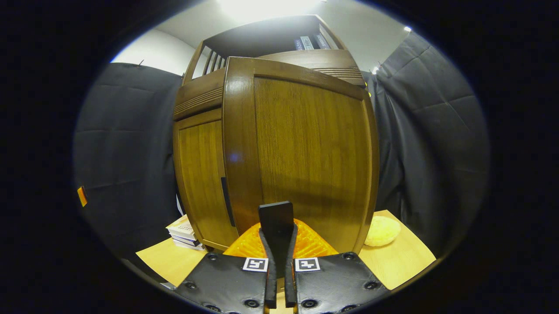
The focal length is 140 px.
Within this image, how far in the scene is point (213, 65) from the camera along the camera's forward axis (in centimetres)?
51.4

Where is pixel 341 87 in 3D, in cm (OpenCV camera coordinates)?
(9.5, -12.9, 17.7)

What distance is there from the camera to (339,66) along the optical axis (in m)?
0.237

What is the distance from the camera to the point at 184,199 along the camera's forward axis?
36.0 centimetres

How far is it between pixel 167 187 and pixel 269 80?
1.075 metres

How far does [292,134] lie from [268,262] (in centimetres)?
14.0

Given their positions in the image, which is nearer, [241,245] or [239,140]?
[241,245]

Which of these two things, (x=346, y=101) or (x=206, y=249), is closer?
(x=346, y=101)

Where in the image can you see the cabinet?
(279, 144)

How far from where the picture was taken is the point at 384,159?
90.7 cm

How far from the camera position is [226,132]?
12.8cm

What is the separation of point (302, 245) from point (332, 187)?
0.382ft

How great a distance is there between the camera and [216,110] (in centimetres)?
30.9

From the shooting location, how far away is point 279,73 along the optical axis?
0.139 meters

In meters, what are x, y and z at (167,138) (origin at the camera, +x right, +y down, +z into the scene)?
(-0.832, -0.177, 0.778)

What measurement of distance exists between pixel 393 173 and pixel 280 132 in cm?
112.7

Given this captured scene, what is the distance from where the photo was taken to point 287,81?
0.479ft

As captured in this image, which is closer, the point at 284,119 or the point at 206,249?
the point at 284,119
